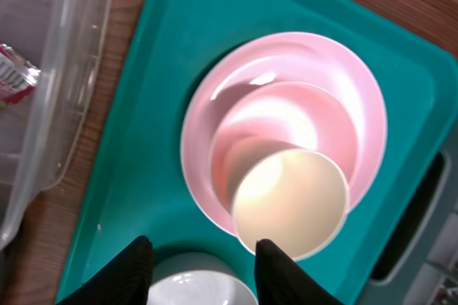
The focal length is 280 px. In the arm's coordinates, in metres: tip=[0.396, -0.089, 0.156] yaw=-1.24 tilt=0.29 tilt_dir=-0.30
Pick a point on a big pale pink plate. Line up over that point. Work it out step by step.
Big pale pink plate: at (287, 56)
Going straight down, the gripper lands at: (173, 152)
Error right in the picture ≈ 0.095 m
Error up in the picture ≈ 0.084 m
Picture right, in the arm's axes = (cos(yaw), sin(yaw)) = (cos(-1.24), sin(-1.24)) = (0.325, -0.946)
Picture up, in the arm's axes = (-sin(yaw), cos(yaw)) = (0.946, 0.325)
Move = error right * picture right + error up * picture up = 0.095 * (0.325, -0.946) + 0.084 * (0.946, 0.325) = (0.110, -0.063) m
Goal = tip + move = (0.396, -0.089) + (0.110, -0.063) = (0.506, -0.152) m
Distance to move = sqrt(0.110^2 + (-0.063)^2) = 0.127 m
Lined up before moving (within 0.02 m)? 0.127 >= 0.02, so no
